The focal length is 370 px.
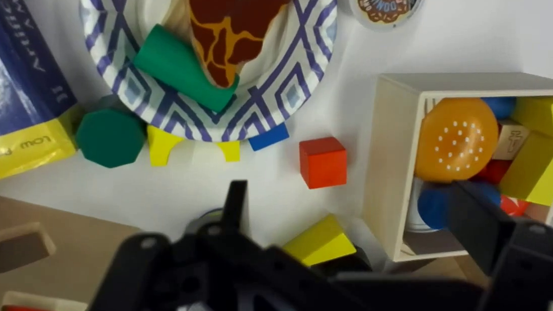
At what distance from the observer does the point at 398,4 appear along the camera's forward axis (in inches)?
8.87

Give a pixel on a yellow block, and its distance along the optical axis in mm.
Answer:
(319,241), 312 mm

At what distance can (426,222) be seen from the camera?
27.2 cm

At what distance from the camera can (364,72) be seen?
0.941 feet

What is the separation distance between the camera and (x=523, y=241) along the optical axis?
0.107m

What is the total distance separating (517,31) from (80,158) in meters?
0.354

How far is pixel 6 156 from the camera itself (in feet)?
0.716

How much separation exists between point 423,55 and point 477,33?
4.7 cm

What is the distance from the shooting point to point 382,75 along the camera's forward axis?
0.939 feet

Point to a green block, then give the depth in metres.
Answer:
(110, 138), 0.230 metres

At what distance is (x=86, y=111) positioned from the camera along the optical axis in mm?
260

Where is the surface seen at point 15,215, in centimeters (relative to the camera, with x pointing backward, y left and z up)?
(-26.2, 18.4, -4.2)

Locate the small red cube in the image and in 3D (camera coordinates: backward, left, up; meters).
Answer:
(323,162), at (-0.278, -0.035, -0.005)

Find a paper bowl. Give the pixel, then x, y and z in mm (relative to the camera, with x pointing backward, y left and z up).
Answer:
[305, 65], at (-246, -19, 60)

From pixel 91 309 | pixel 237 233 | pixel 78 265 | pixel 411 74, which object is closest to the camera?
pixel 91 309

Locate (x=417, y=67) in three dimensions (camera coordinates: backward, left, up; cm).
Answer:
(-29.4, -11.2, 7.0)

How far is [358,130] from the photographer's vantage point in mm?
305

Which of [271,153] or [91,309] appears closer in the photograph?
[91,309]

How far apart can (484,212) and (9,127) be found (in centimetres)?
24.4

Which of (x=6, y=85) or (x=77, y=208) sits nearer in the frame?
(x=6, y=85)

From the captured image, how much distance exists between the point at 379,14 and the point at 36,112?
21.1 cm
